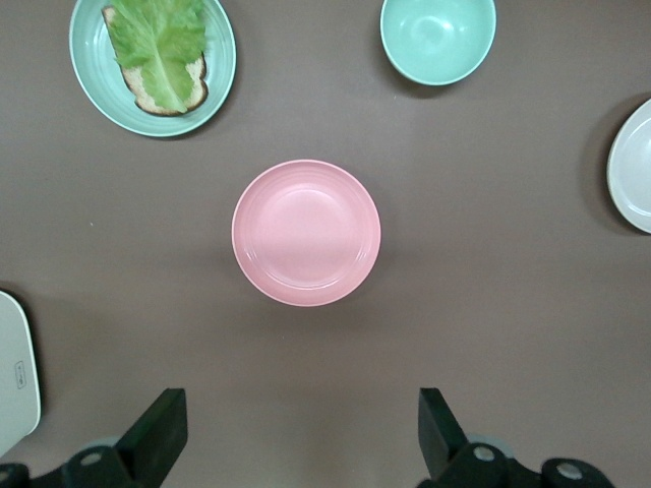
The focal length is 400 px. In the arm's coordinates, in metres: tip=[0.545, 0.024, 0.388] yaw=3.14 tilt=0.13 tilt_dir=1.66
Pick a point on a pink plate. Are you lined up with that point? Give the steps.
Pink plate: pixel (307, 232)
Spot straight below the gripper: (317, 230)
Gap right in the image ≈ -0.014 m
Gap up in the image ≈ -0.002 m
Image right, in the arm's axes = (cos(yaw), sin(yaw)) = (cos(3.14), sin(3.14)) = (-1.000, 0.002)
Image up, in the arm's axes = (-sin(yaw), cos(yaw)) = (-0.002, -1.000)
Move = gap right × image right + gap up × image up = -0.014 × (-1.000, 0.002) + (-0.002) × (-0.002, -1.000) = (0.014, 0.002) m
New position = tip + move = (0.545, 0.024) + (0.014, 0.002) = (0.559, 0.026) m
Length of the move = √(0.014² + 0.002²) = 0.014 m
Lined up (within 0.02 m)? 0.014 < 0.02, so yes
